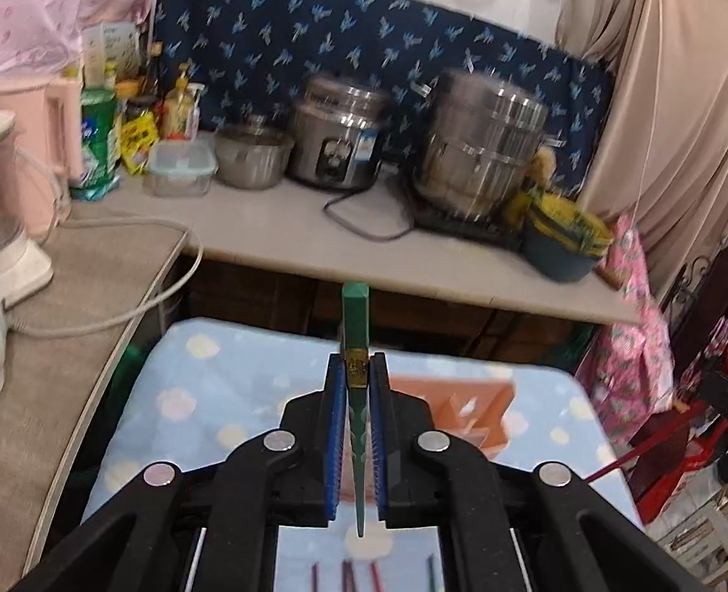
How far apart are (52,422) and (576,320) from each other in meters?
1.119

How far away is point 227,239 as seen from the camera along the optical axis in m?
0.660

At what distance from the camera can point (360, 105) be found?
2.638 ft

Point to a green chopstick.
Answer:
(354,321)

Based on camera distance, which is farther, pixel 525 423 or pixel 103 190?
pixel 103 190

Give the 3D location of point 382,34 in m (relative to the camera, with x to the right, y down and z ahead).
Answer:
(0.054, -0.715, 0.910)

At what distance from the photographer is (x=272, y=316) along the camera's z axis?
866 mm

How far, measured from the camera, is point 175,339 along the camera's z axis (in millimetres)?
501

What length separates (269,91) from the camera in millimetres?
1018

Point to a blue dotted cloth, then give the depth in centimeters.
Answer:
[203, 391], 44.8 centimeters

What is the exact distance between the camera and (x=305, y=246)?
706 millimetres

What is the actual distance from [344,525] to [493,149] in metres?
0.747

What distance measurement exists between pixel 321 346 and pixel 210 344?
6.31 inches

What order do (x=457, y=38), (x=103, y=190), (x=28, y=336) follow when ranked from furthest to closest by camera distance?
(x=457, y=38)
(x=103, y=190)
(x=28, y=336)

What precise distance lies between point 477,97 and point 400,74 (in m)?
0.369

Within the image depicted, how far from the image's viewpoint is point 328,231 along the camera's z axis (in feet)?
2.536

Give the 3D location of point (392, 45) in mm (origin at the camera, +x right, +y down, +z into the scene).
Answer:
(83, -693, 931)

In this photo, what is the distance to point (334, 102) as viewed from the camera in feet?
2.599

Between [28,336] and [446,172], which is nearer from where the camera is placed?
[28,336]
